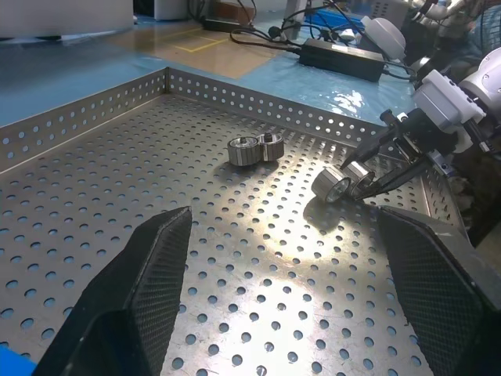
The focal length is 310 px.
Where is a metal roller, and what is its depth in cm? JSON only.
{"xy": [244, 153], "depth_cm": 31.9}
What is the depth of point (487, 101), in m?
0.250
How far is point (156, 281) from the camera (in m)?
0.071
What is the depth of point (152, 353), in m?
0.067
